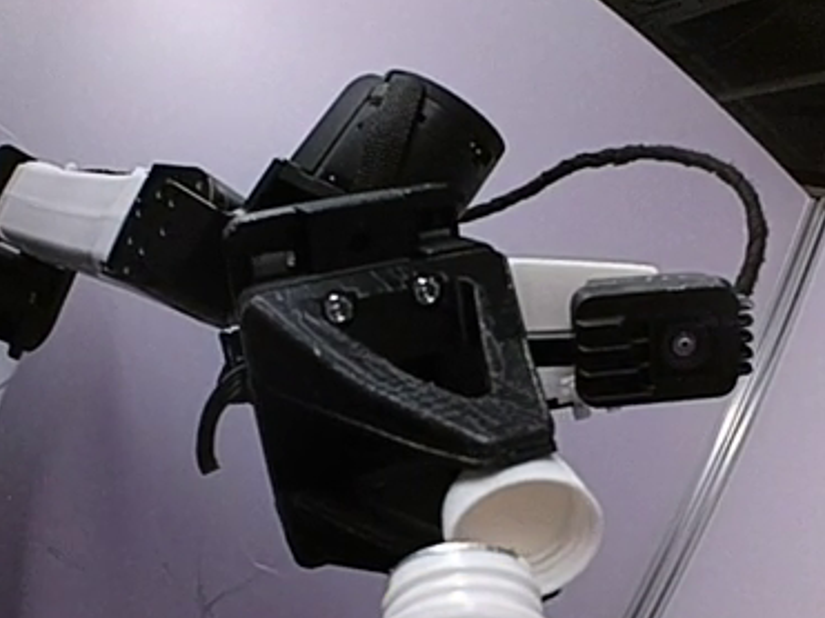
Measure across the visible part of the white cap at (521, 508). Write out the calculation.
Real span ≈ 2.6 cm
Edges: (462, 475), (596, 550)
Apparent span = √((596 - 462)² + (550 - 475)²) = 154 px
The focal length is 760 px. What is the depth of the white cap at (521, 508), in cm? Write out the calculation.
Distance from the camera = focal length × real span / apparent span = 760 × 2.6 / 154 = 12.8 cm
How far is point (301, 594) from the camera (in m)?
0.753
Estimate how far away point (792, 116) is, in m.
3.274
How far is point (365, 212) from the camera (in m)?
0.191
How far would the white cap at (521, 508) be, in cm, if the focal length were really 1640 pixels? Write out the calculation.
Distance from the camera = focal length × real span / apparent span = 1640 × 2.6 / 154 = 27.7 cm
